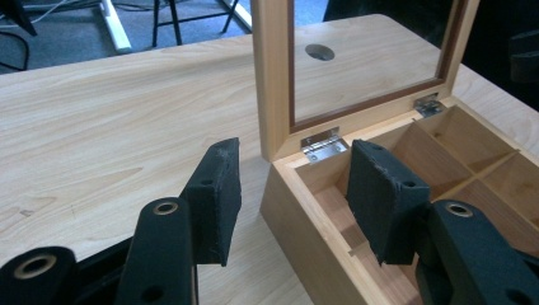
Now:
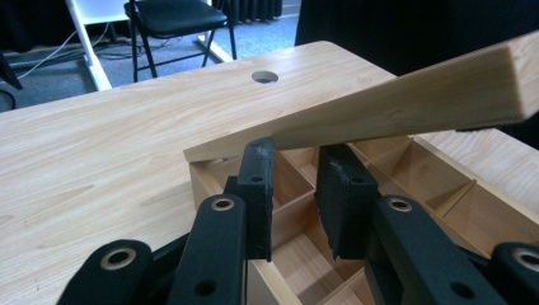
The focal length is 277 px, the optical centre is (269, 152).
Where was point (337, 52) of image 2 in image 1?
[395, 29]
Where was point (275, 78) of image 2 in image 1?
[330, 54]
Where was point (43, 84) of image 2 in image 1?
[57, 32]
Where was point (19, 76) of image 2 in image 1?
[33, 21]
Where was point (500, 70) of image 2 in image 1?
moved
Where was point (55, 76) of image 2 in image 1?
[69, 24]
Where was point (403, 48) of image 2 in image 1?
hidden
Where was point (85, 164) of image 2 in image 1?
[131, 141]
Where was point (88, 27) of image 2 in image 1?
out of view
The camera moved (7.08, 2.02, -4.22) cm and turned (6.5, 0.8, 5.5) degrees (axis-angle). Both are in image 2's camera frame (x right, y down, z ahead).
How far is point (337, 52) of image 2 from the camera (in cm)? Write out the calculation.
Match in image 1: (395, 29)
Lens distortion: small
Without the rotation = (395, 29) rotated by (-6.5, -0.8, -5.5) degrees = (375, 55)
Parallax in x = 375 − 337 = 38 px
Pixels from centre = 375 − 269 = 106 px
Depth = (focal length × move right − pixels from centre × move ahead) ÷ parallax = (277 × 7.08 − 106 × (-4.22)) ÷ 38 = (1961.16 − (-447.32)) ÷ 38 = 2408.48 ÷ 38 = 63.4 cm
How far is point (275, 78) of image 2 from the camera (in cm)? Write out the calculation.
Match in image 1: (330, 54)
Lens distortion: small
Without the rotation = (330, 54) rotated by (-6.5, -0.8, -5.5) degrees = (316, 83)
Parallax in x = 316 − 275 = 41 px
Pixels from centre = 316 − 269 = 47 px
Depth = (focal length × move right − pixels from centre × move ahead) ÷ parallax = (277 × 7.08 − 47 × (-4.22)) ÷ 41 = (1961.16 − (-198.34)) ÷ 41 = 2159.5 ÷ 41 = 52.7 cm
